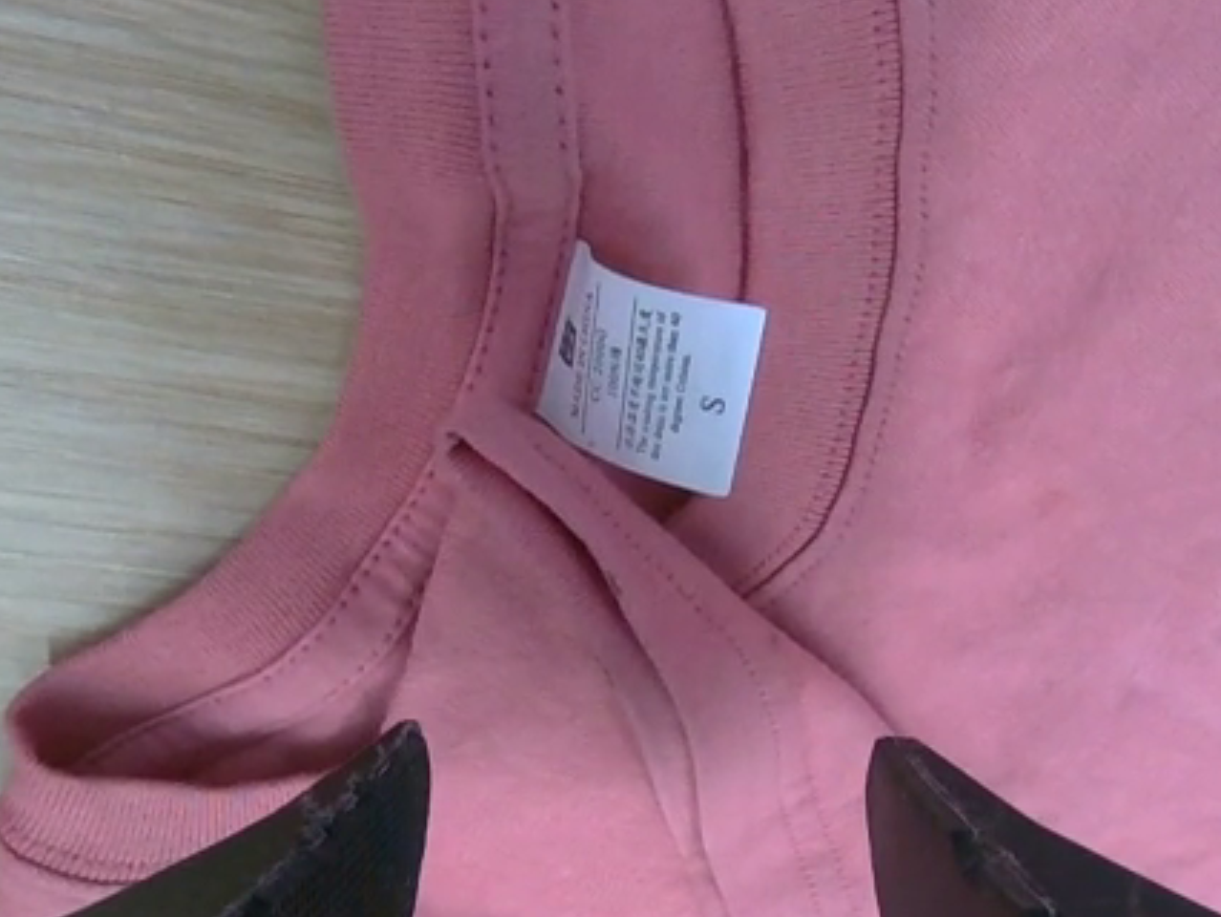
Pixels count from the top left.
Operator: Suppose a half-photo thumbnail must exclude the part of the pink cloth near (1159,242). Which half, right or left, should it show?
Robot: Left
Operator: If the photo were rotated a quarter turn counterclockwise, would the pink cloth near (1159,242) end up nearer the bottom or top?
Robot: Top
